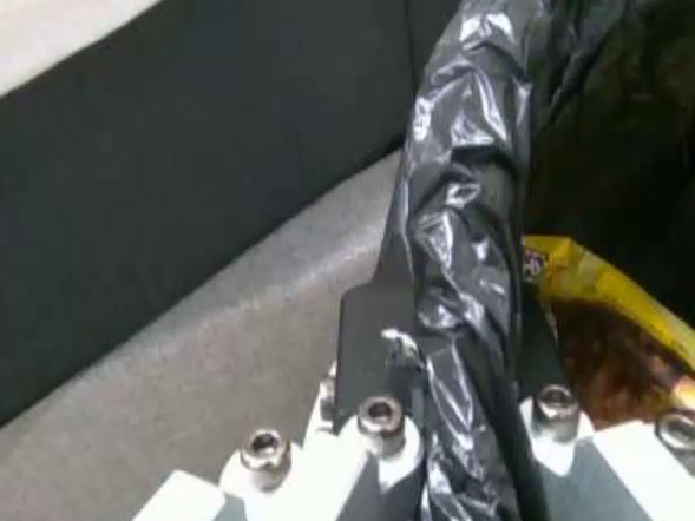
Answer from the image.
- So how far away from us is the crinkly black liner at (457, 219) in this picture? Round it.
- I'd say 11 cm.
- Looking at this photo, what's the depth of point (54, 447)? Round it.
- 33 cm or so.
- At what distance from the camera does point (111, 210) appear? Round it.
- Depth: 28 cm.
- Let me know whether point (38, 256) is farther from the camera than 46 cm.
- No
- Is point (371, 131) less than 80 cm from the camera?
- Yes
